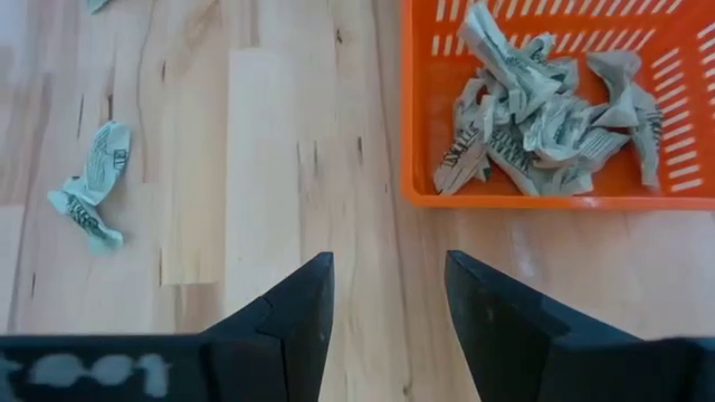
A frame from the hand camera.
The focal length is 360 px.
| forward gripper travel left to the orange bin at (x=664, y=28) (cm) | 10.9 |
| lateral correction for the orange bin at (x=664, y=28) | right |
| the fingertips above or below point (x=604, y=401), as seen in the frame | above |
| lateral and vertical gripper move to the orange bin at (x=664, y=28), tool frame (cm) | 14.7 right, 7.8 up |
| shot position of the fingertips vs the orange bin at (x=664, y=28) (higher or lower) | lower |
